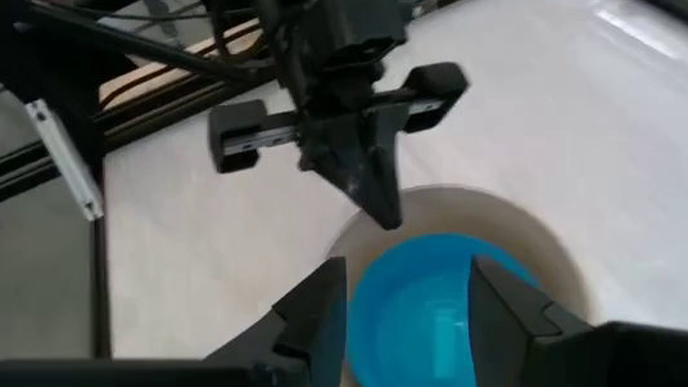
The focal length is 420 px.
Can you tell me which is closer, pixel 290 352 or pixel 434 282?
pixel 290 352

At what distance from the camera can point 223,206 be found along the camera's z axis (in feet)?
1.599

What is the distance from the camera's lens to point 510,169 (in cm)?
43.0

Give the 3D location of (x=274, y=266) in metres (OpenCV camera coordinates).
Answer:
(-0.071, 0.075, 0.419)

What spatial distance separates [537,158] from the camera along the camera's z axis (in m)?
0.432

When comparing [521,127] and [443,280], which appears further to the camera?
[521,127]

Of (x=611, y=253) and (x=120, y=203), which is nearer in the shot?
(x=611, y=253)

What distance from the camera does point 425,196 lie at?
12.52 inches

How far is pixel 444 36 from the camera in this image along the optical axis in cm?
58.8

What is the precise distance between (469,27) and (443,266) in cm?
41.6

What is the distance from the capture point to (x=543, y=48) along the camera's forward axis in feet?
1.731

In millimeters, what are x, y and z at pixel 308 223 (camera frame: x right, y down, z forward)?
(-37, 31, 435)

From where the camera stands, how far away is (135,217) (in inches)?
20.51

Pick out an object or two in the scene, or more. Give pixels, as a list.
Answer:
- blue bowl (429,338)

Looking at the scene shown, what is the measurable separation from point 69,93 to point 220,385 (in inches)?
24.73

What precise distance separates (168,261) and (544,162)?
1.391ft

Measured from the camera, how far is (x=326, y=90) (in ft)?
0.832

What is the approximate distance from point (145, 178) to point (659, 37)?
25.98 inches
